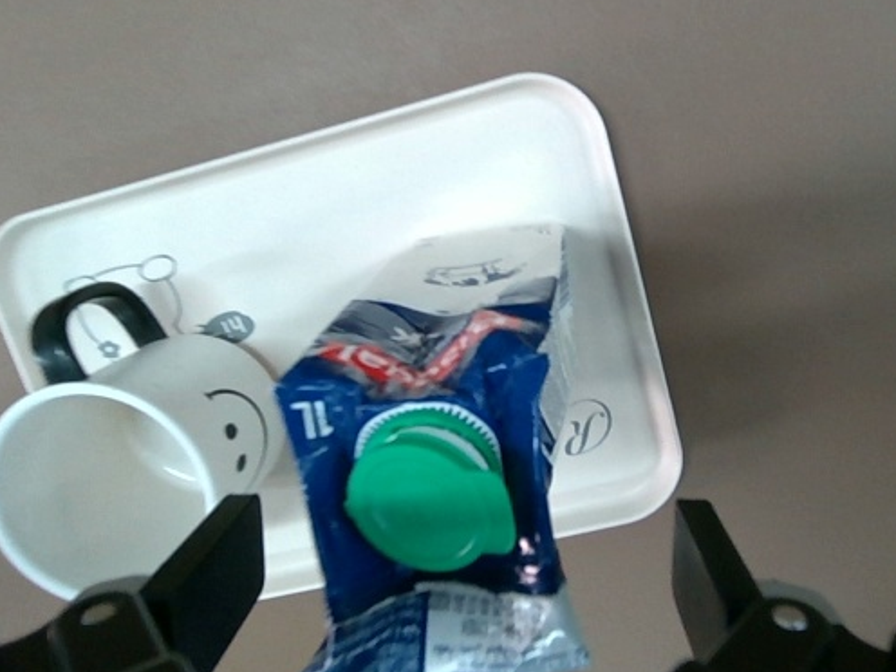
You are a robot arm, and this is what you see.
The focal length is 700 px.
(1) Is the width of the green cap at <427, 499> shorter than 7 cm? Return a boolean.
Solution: true
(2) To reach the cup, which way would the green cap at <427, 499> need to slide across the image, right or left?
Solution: left
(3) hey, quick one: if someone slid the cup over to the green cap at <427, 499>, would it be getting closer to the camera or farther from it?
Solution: closer
